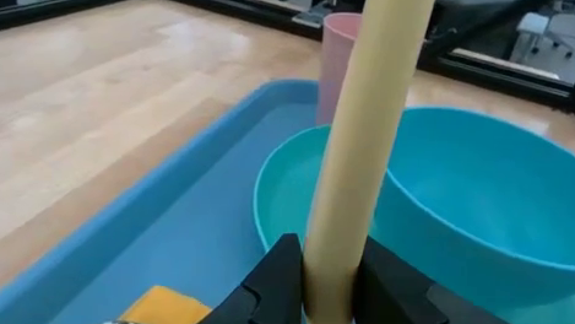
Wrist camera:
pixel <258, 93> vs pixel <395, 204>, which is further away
pixel <258, 93>
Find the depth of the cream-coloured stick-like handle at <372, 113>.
7.9 centimeters
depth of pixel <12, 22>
52.5 centimeters
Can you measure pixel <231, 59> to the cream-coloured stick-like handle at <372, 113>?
48.7 centimeters
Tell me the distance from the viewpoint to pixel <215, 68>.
50.8 centimeters
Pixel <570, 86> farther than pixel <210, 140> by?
26.3 centimeters
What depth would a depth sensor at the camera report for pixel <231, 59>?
53.9 centimeters
